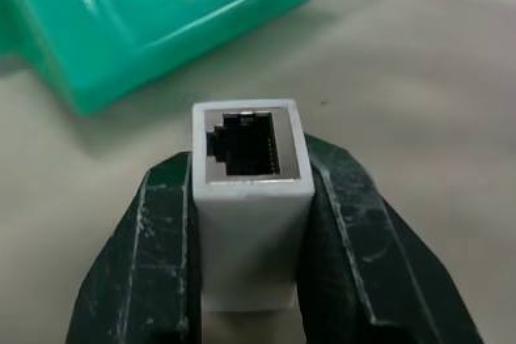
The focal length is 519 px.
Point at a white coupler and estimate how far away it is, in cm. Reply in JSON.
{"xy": [249, 191], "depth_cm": 7.5}
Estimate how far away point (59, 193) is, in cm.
12.2
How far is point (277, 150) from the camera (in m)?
0.080
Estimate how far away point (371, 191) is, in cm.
7.3
